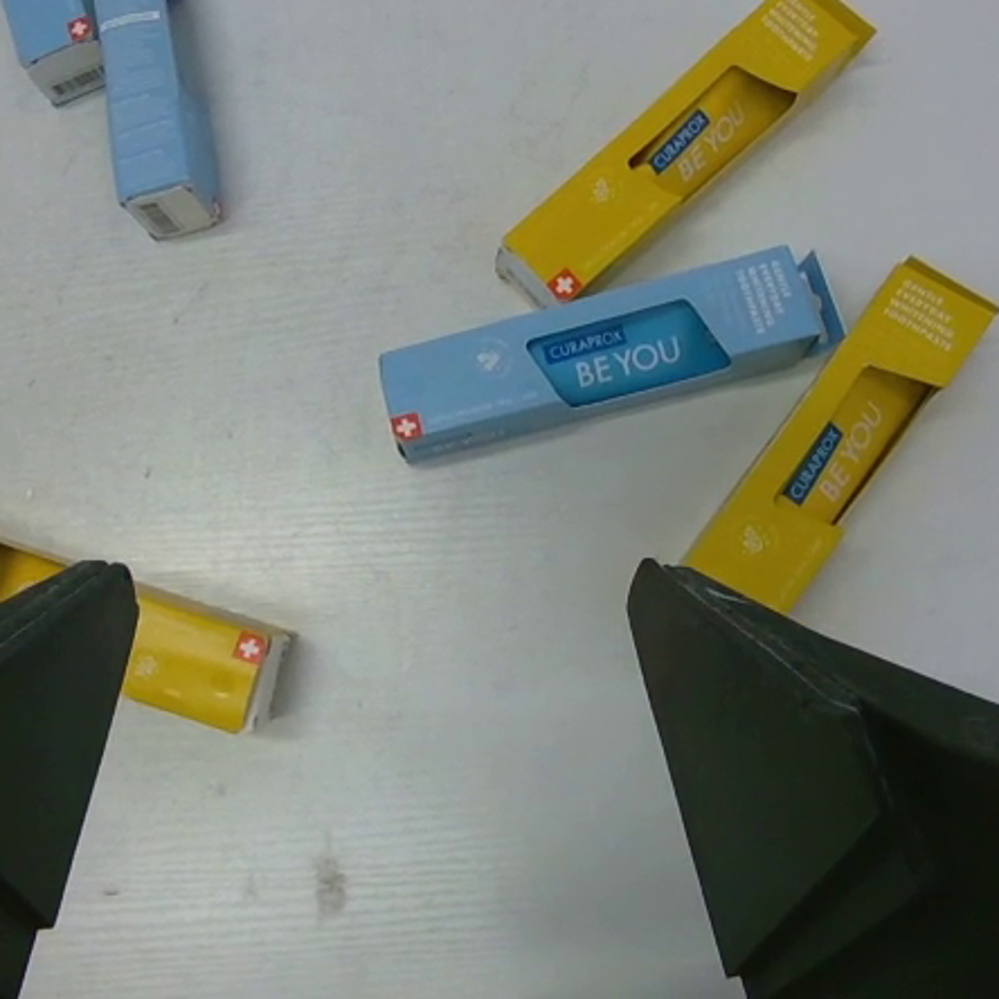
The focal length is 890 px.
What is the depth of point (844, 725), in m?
0.08
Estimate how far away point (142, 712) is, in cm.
35.2
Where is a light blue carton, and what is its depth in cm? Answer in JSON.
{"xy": [739, 318], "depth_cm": 31.9}
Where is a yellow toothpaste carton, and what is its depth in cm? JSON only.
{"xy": [799, 37], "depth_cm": 33.9}
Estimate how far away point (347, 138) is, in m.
0.40
